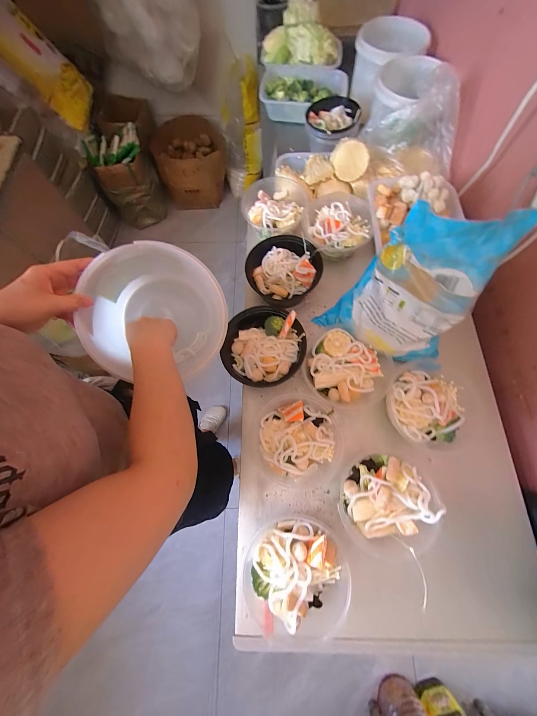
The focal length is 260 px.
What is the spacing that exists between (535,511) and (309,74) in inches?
60.91

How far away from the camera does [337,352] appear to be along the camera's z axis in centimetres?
50.6

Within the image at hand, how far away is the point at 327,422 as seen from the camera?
474 millimetres

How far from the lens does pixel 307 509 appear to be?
0.48 metres

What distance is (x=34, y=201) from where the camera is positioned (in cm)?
119.3

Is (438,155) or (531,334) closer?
(531,334)

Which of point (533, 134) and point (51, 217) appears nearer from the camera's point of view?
point (533, 134)

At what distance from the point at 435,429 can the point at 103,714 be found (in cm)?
174.3

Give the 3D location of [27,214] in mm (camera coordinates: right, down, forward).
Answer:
(-1078, -641, 1163)

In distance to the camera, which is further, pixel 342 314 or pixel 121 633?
pixel 121 633

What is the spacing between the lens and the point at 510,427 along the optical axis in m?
0.58

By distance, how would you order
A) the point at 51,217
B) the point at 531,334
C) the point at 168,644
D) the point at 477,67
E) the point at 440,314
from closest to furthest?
the point at 440,314 < the point at 531,334 < the point at 477,67 < the point at 168,644 < the point at 51,217

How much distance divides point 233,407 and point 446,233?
1.30 meters

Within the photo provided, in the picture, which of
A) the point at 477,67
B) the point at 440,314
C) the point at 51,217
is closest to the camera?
the point at 440,314

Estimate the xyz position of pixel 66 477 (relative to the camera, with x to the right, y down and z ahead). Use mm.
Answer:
(-172, 102, 221)

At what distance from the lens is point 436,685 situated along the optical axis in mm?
1035

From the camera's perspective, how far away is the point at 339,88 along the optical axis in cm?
100.2

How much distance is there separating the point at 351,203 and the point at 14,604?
0.80 meters

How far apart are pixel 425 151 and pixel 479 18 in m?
0.25

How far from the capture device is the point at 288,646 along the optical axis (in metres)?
0.42

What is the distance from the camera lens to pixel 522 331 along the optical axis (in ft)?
1.85

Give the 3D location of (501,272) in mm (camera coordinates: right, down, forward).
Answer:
(506, -186, 564)

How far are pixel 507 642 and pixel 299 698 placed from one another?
122.9 centimetres
